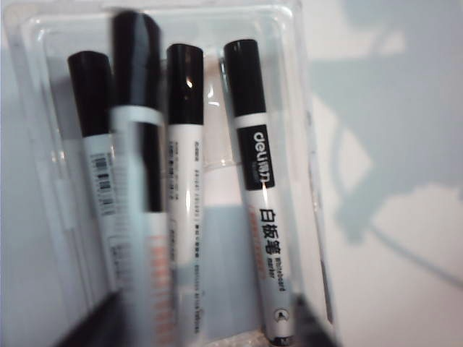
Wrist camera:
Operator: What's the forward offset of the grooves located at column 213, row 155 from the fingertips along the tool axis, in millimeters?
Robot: Roughly 71 millimeters
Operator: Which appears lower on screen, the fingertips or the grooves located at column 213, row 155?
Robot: The fingertips
